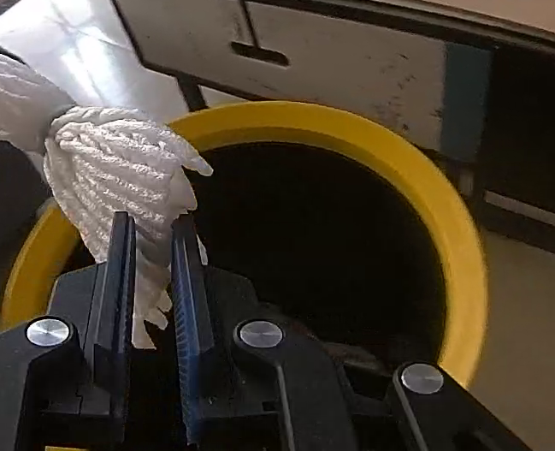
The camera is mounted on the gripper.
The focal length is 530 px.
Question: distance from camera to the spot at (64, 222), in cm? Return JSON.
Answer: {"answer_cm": 31.9}

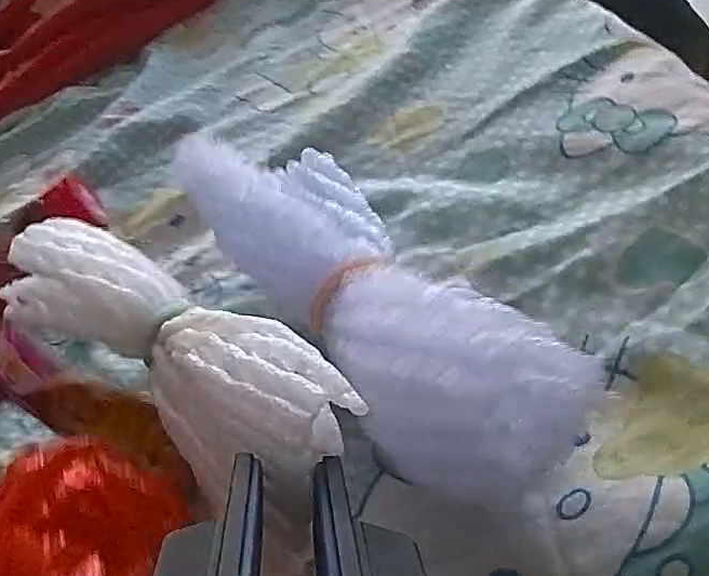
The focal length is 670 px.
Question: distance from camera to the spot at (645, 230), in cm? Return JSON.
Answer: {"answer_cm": 18.9}

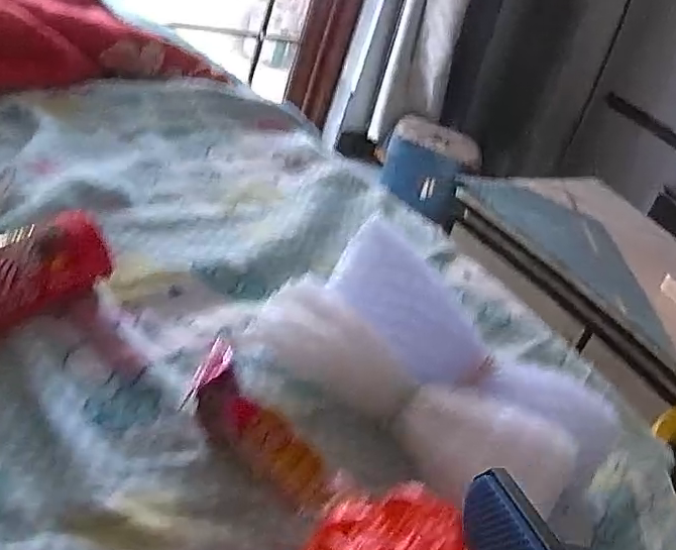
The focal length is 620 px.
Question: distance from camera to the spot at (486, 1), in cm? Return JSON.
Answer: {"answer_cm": 198.5}

